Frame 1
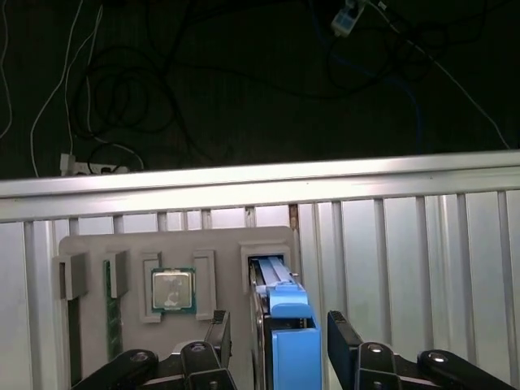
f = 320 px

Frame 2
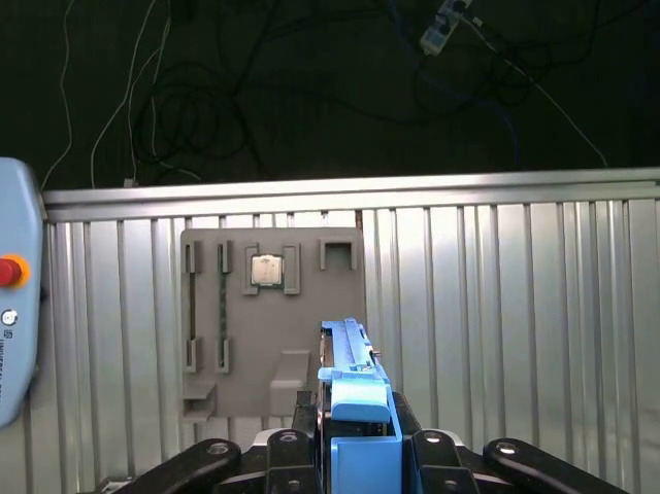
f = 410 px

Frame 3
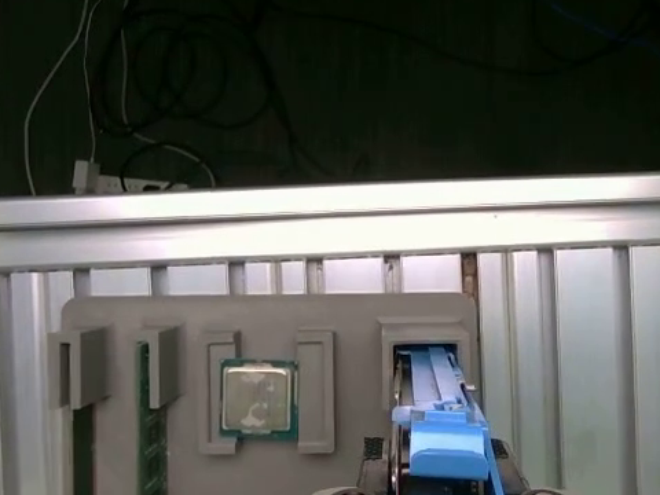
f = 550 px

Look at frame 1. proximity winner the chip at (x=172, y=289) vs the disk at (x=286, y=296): disk
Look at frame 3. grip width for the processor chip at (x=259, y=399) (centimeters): 3.5
